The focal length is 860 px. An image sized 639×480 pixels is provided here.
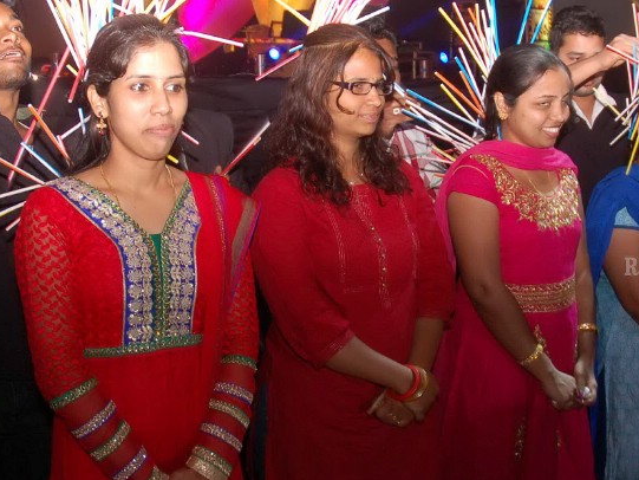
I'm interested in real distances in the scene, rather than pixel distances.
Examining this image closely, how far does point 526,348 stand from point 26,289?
118cm

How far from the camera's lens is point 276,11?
6458mm

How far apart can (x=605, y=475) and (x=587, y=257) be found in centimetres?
63

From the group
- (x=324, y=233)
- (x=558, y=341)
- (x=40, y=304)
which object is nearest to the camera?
(x=40, y=304)

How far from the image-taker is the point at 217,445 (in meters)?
1.58

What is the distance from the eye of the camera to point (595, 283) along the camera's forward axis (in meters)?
2.45

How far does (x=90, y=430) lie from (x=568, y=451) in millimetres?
1267

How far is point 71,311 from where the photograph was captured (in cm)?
149

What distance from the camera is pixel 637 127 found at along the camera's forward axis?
247 cm

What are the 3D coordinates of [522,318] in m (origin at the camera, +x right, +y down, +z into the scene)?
(0.49, 0.19, 2.08)

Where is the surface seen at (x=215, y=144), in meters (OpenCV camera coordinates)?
(-0.30, -0.27, 2.46)

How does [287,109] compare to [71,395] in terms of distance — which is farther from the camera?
[287,109]

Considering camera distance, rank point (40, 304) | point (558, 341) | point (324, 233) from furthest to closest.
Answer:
1. point (558, 341)
2. point (324, 233)
3. point (40, 304)

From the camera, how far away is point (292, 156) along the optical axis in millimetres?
1874

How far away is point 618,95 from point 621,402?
4.22 m

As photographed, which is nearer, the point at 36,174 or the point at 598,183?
the point at 36,174

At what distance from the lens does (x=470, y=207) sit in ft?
6.78

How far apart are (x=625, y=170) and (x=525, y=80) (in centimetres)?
49

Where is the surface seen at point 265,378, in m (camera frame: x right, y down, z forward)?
(-0.13, 0.33, 2.05)

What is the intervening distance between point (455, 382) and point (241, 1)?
15.0 feet

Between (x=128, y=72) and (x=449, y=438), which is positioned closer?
(x=128, y=72)

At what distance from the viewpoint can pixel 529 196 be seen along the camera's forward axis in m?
2.10

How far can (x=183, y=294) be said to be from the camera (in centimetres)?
157
